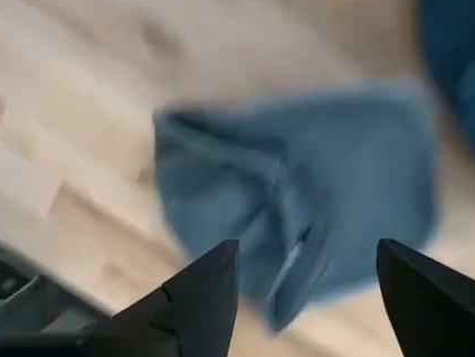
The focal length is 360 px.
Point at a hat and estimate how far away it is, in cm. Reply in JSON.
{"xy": [295, 203], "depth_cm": 28.6}
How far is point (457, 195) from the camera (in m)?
0.29
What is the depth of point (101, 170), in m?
0.32
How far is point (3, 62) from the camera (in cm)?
30.0
